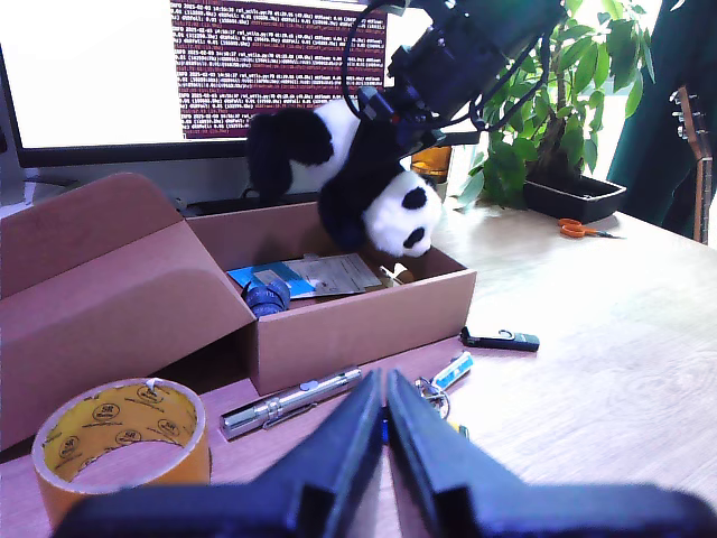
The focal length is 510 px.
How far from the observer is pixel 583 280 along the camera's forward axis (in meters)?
0.600

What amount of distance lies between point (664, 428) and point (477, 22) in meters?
0.324

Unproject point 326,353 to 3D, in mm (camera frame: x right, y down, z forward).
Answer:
(-34, 58, 391)

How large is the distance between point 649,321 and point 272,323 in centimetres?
39.8

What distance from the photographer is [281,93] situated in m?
0.559

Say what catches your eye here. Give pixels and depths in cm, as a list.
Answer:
- open cardboard box [360, 318]: 39.1 cm
- panda toy [375, 196]: 42.5 cm
- tape roll [121, 432]: 32.2 cm

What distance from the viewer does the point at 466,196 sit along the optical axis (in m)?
0.808

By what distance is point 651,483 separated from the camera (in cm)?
33.4

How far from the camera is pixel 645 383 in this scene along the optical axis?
0.430m

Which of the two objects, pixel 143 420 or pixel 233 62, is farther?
pixel 233 62

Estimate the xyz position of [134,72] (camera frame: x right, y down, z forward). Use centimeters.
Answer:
(-22.2, -19.4, 47.9)

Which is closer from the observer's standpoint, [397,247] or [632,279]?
[397,247]

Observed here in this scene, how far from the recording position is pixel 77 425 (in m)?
0.298

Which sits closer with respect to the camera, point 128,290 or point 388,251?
point 128,290

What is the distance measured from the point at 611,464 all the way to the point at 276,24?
499mm

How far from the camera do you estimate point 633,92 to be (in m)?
0.673

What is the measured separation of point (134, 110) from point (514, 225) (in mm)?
516

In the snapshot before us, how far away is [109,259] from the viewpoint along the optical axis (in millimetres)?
454
